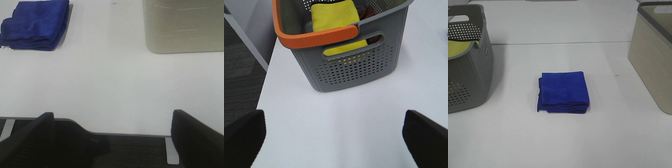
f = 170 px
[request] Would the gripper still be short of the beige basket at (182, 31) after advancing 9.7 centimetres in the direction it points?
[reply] Yes.
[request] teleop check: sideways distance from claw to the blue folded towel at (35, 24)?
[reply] Roughly 17.7 centimetres left.
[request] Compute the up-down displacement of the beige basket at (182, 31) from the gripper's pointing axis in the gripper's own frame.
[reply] 3.8 centimetres up.
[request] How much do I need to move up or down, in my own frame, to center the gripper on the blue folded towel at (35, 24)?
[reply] 4.1 centimetres up in the tool frame.
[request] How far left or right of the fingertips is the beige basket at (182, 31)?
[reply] Looks like 12.7 centimetres right.
